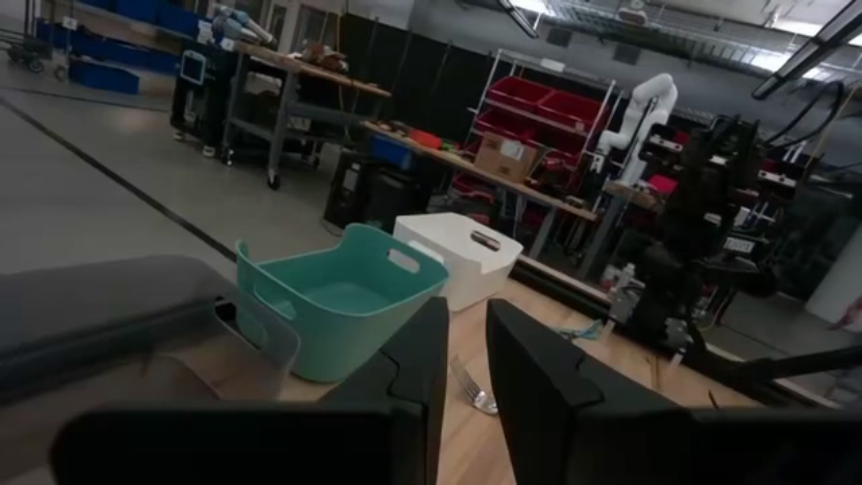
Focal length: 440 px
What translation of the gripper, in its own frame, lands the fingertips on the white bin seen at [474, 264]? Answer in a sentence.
It's 4.0 cm to the right, 15.3 cm down and 41.2 cm forward in the gripper's frame.
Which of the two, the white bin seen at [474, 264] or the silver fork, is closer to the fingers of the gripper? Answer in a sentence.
Of the white bin and the silver fork, the one closer to the gripper's fingertips is the silver fork.
